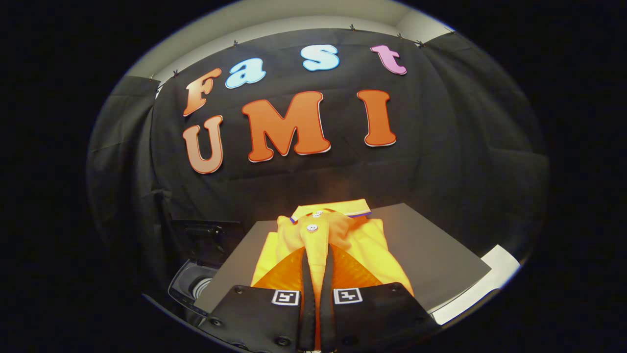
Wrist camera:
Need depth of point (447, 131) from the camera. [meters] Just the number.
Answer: 0.690
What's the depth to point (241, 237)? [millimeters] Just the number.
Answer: 448
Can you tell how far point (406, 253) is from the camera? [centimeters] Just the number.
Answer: 20.4
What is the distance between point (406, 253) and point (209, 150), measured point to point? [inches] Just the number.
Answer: 37.6
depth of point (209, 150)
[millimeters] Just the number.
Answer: 722
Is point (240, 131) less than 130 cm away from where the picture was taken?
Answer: Yep
